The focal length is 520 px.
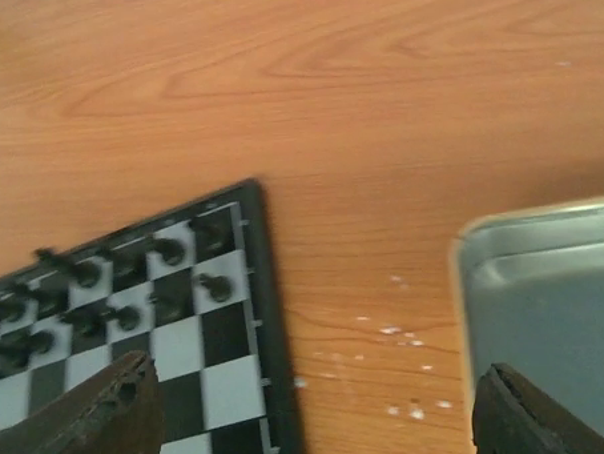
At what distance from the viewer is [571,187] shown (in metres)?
0.262

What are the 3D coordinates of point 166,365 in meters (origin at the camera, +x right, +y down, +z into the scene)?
(-0.076, 0.078, 0.299)

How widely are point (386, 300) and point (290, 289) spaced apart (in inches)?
2.26

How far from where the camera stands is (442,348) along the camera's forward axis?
0.849 ft

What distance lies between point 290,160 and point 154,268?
0.359ft

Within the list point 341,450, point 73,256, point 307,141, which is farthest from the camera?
point 73,256

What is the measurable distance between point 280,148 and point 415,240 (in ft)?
0.378

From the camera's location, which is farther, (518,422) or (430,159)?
(430,159)

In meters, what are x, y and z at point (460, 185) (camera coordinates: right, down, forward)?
(0.088, -0.023, 0.286)

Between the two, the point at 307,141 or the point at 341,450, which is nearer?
the point at 341,450

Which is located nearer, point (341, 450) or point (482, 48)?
point (341, 450)

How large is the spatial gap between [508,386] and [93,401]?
0.203 feet

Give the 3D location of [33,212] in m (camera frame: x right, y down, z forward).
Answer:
(-0.216, -0.012, 0.423)

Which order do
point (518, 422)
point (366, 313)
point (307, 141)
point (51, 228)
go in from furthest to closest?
point (51, 228)
point (307, 141)
point (366, 313)
point (518, 422)

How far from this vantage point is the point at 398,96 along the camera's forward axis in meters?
0.325

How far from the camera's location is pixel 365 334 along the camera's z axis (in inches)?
10.91

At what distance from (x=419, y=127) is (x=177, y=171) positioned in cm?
17.5

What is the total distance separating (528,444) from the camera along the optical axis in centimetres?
7.2

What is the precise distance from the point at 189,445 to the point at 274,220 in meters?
0.135

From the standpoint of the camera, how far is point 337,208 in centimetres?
31.2

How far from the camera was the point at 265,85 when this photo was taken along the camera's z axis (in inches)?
14.75

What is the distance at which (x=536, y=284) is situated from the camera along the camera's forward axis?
24.8 centimetres

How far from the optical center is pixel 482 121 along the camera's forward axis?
29.5 centimetres
